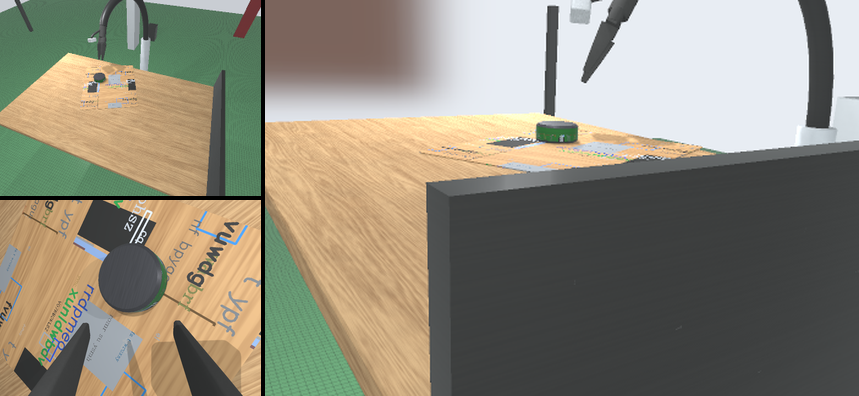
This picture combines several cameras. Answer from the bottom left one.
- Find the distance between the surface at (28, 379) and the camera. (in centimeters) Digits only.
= 33.8
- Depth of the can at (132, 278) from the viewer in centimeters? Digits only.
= 22.8
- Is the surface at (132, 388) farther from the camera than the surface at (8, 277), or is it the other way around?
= surface at (8, 277)
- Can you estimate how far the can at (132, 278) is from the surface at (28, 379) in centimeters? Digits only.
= 27.0
